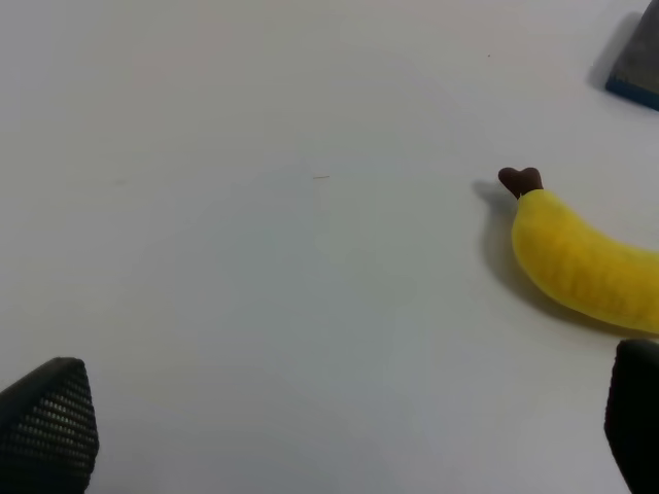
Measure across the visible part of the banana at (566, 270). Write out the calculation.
Actual span: about 4.9 cm
Edge pixels: (549, 296), (594, 230)
Apparent span = sqrt((594 - 549)^2 + (296 - 230)^2) = 80 px
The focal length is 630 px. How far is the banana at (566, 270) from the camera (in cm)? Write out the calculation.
Distance from the camera = focal length * actual span / apparent span = 630 * 4.9 / 80 = 38.6 cm
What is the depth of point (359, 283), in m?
0.41
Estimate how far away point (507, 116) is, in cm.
49.9
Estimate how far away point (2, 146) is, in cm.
47.5
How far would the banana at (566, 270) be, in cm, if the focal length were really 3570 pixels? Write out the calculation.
Distance from the camera = focal length * actual span / apparent span = 3570 * 4.9 / 80 = 218.7 cm
